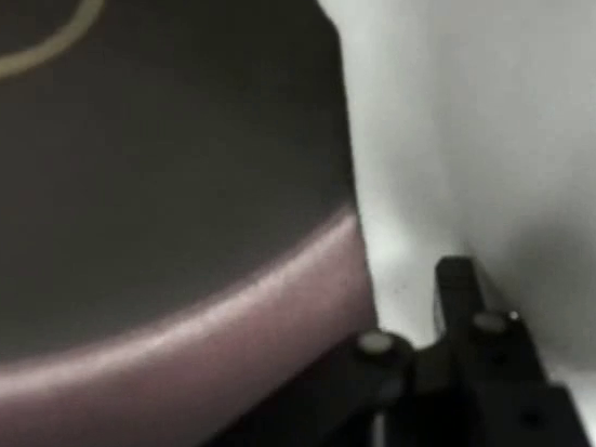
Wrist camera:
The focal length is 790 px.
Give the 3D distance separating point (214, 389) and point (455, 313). 6.9 cm
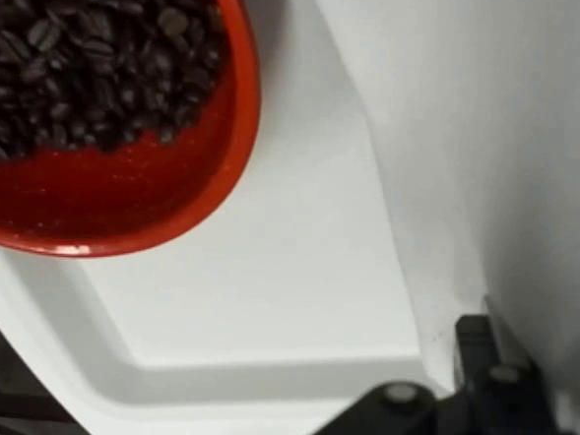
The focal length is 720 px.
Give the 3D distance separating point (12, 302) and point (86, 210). 11.4 cm
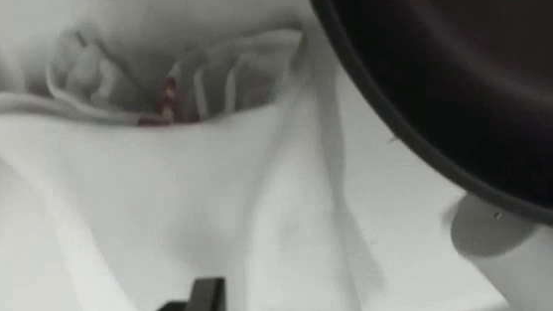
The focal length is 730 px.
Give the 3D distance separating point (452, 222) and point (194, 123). 12.7 cm
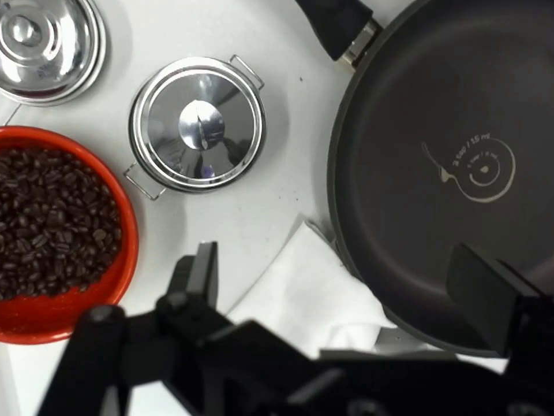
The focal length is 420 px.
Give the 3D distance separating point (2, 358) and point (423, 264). 39.4 cm
